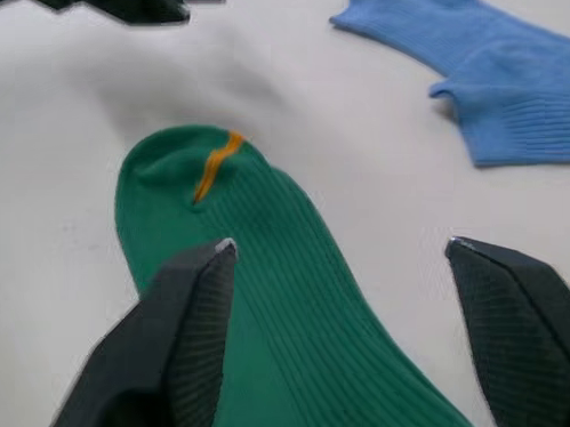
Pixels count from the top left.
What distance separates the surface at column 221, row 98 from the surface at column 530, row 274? around 9.2 in
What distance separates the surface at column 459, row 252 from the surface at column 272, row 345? around 3.8 in
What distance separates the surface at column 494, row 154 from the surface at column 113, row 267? around 7.6 in
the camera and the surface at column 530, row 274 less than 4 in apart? yes
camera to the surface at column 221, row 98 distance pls around 10.9 in
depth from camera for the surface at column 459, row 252 around 3.8 in
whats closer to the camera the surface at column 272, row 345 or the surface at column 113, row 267 the surface at column 272, row 345
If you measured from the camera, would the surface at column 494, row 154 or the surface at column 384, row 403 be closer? the surface at column 384, row 403
